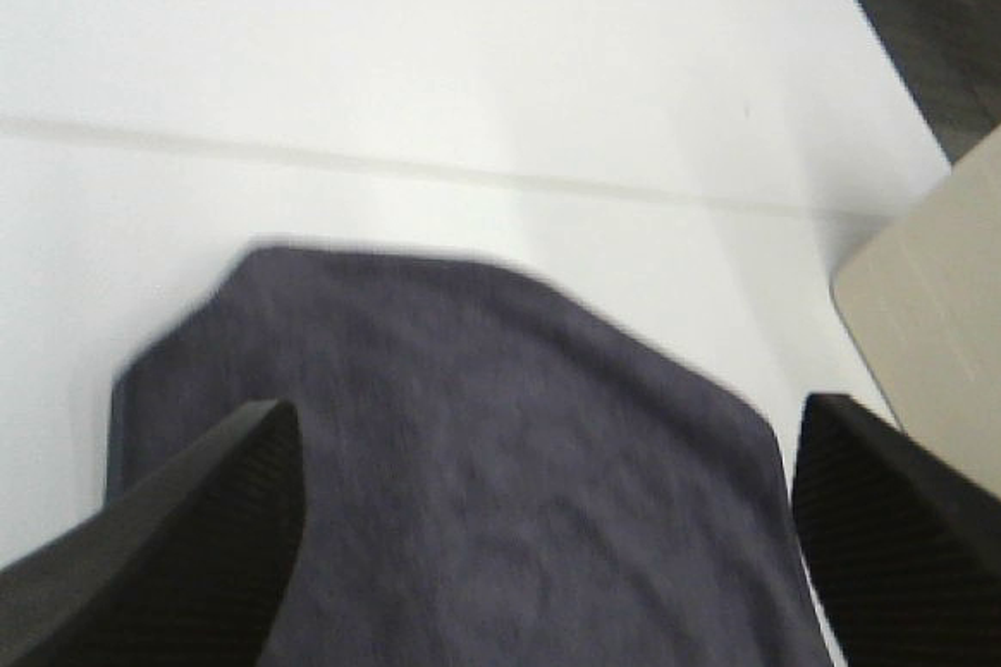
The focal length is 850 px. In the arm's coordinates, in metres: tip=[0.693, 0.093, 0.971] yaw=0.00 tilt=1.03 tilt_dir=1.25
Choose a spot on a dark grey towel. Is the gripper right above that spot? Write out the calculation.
Dark grey towel: at (544, 504)
Where the gripper would land: (204, 665)
Error right in the image ≈ 0.138 m
Error up in the image ≈ 0.075 m
Image right, in the arm's axes = (cos(yaw), sin(yaw)) = (cos(0.00), sin(0.00)) = (1.000, 0.000)
Image up, in the arm's axes = (-sin(yaw), cos(yaw)) = (0.000, 1.000)
Move = error right * image right + error up * image up = 0.138 * (1.000, 0.000) + 0.075 * (0.000, 1.000) = (0.138, 0.075) m
New position = tip + move = (0.693, 0.093) + (0.138, 0.075) = (0.831, 0.168) m
Length of the move = sqrt(0.138^2 + 0.075^2) = 0.157 m
Lined up (within 0.02 m)? 0.157 >= 0.02, so no
